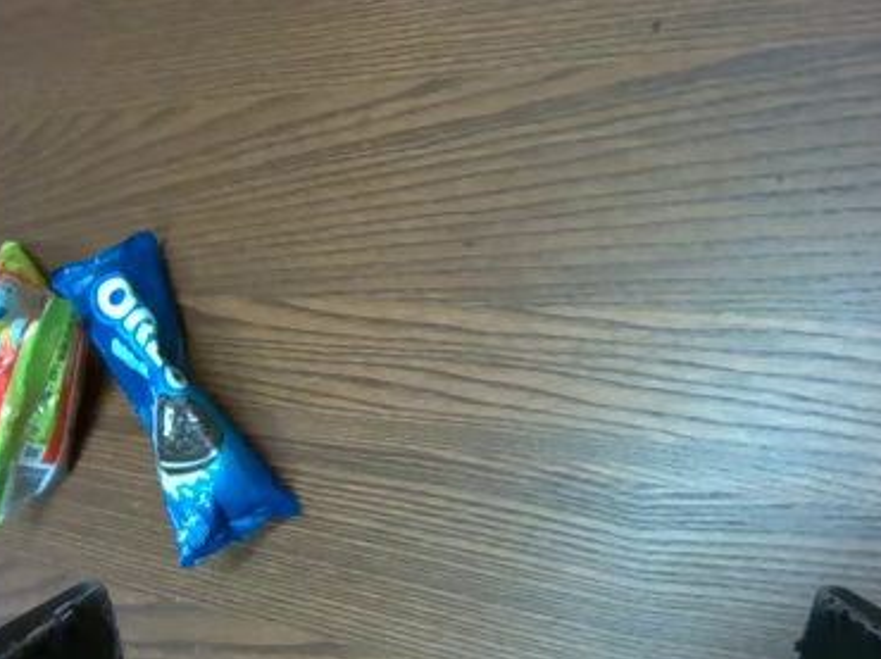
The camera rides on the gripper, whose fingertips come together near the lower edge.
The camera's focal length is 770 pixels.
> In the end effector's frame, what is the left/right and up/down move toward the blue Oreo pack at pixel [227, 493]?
4.3 inches to the left; 5.7 inches down.
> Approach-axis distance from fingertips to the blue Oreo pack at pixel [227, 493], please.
About 9.0 inches.
